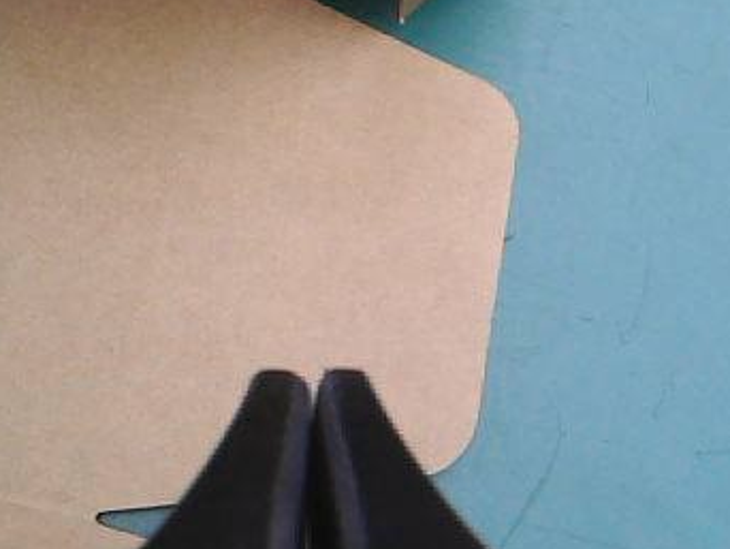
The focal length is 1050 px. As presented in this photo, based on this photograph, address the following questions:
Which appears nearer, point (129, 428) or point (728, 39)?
point (129, 428)

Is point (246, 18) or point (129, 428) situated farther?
point (246, 18)

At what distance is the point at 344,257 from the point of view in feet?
1.069

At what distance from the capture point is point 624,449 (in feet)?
1.059

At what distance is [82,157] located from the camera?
322mm

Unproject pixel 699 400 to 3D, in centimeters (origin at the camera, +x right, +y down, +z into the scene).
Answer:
(10.0, 3.7, 33.0)

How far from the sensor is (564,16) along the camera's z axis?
36.0 cm

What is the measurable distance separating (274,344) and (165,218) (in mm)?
51

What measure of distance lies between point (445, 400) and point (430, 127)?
3.46 inches

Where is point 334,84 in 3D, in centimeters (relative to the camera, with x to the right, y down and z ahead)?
(-1.0, -6.2, 34.1)

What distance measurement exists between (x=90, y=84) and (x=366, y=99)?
89 mm

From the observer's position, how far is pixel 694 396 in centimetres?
33.0

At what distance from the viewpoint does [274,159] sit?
1.086 feet

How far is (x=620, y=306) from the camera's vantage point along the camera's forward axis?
335mm

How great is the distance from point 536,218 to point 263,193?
0.087 metres

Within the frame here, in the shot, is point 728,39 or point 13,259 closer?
point 13,259

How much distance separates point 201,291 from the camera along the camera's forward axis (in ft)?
1.038

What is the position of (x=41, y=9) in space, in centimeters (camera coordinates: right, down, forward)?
(-10.6, -8.6, 33.4)

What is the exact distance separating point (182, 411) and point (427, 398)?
0.236 ft

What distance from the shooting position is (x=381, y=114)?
34.1 centimetres

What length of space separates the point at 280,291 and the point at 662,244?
0.402 feet
